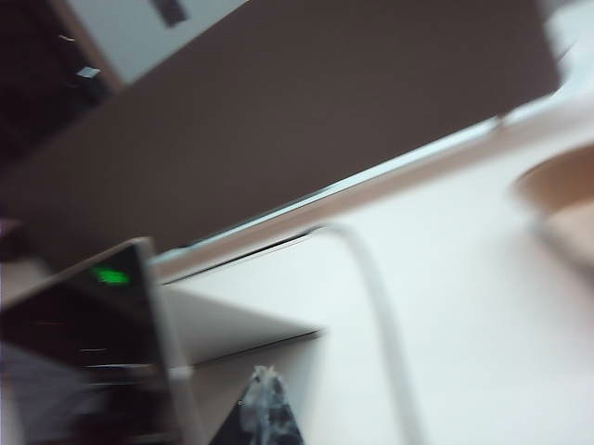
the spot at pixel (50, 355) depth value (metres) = 0.304
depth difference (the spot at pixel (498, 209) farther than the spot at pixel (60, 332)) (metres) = 0.148
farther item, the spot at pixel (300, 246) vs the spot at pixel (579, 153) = spot at pixel (300, 246)
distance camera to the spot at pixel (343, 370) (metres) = 0.363
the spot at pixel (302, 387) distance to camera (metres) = 0.374
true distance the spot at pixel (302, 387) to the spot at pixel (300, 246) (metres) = 0.290
